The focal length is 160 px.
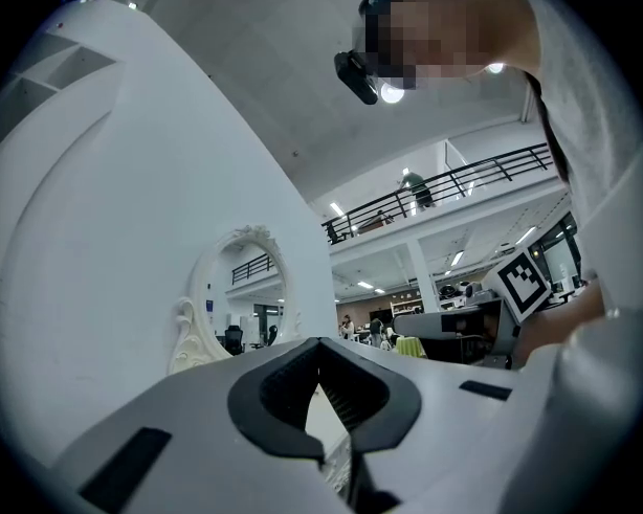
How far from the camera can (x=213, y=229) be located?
56.7 centimetres

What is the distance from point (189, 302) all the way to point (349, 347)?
58.7 centimetres

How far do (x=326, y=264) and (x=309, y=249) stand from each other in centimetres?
27.8

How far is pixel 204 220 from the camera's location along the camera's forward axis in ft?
1.78

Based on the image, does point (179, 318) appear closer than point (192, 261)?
Yes

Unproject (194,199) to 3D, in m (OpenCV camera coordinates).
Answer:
(-0.515, -0.237, 0.515)

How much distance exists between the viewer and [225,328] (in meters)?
0.55

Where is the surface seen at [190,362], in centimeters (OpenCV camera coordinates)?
(-43.7, 35.6, 37.1)

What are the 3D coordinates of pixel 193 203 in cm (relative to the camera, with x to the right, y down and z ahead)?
(-51.2, -21.7, 50.8)

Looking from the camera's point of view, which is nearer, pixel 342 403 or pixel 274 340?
pixel 342 403

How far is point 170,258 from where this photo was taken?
41.4 cm

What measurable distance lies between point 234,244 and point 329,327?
0.93 metres

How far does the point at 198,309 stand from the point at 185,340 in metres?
0.12

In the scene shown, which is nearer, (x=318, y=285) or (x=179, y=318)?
(x=179, y=318)

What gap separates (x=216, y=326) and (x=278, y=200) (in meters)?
0.83

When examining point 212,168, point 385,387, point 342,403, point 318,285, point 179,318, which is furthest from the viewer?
point 318,285

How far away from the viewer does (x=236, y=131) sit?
2.527ft

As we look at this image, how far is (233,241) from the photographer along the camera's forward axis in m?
0.65

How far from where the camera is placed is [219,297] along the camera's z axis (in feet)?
1.85

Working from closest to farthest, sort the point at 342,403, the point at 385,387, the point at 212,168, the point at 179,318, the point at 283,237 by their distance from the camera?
1. the point at 385,387
2. the point at 342,403
3. the point at 179,318
4. the point at 212,168
5. the point at 283,237

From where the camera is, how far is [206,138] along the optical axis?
0.58 m

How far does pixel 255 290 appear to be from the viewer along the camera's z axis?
73.1cm

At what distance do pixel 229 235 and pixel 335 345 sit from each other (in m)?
0.70
